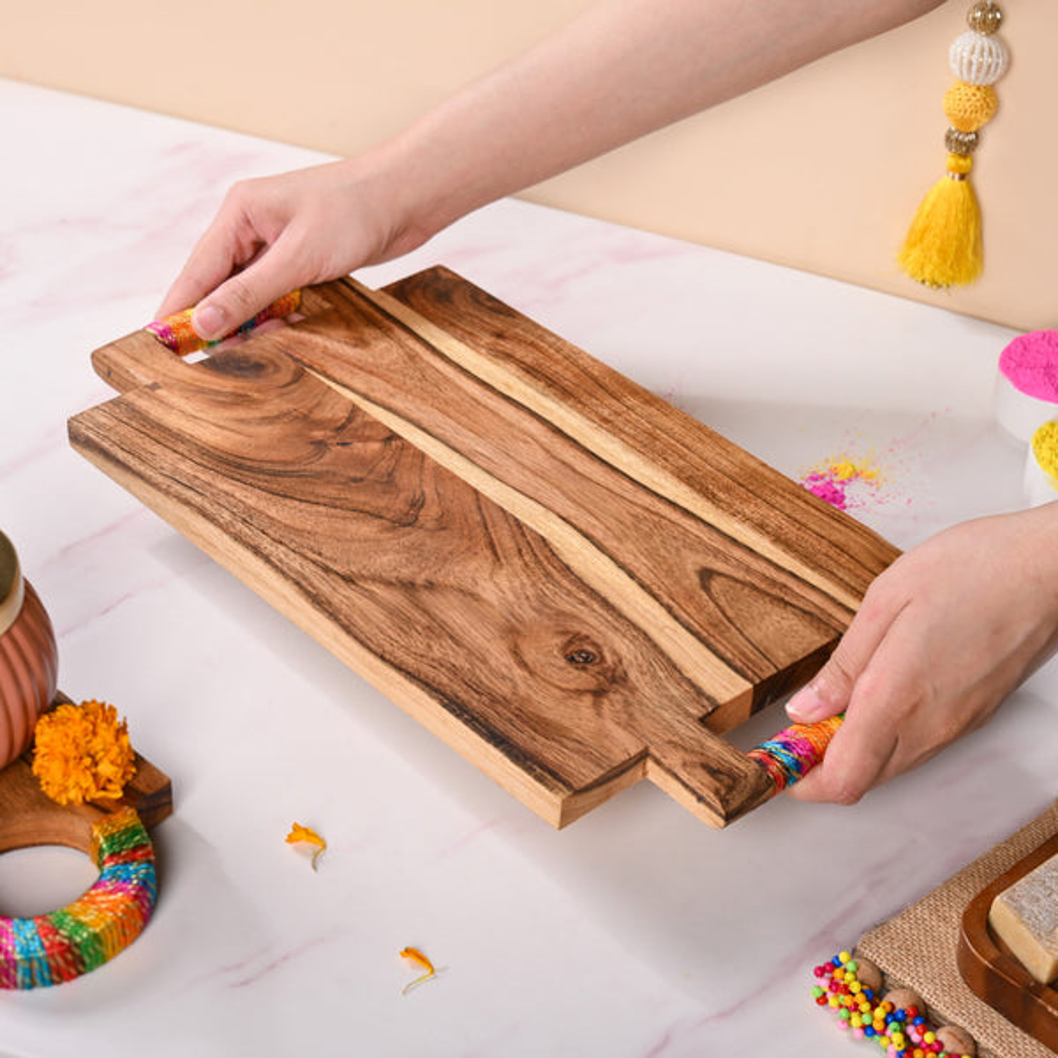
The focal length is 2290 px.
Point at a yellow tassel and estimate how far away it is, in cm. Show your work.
Location: (946, 231)
Edge pixels: (935, 286), (961, 156)
Size in pixels = √((961 - 935)² + (286 - 156)²) = 133 px
Actual size ≈ 7.5 cm
Distance from the camera = focal length × actual size / size in pixels = 2290 × 7.5 / 133 = 129.1 cm
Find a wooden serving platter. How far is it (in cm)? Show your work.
Location: (492, 536)
Edge pixels: (97, 353), (803, 678)
Size in pixels = √((803 - 97)² + (678 - 353)²) = 777 px
Actual size ≈ 36.1 cm
Distance from the camera = focal length × actual size / size in pixels = 2290 × 36.1 / 777 = 106.4 cm
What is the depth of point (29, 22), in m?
1.530
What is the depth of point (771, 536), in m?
1.072
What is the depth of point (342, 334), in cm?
119.1
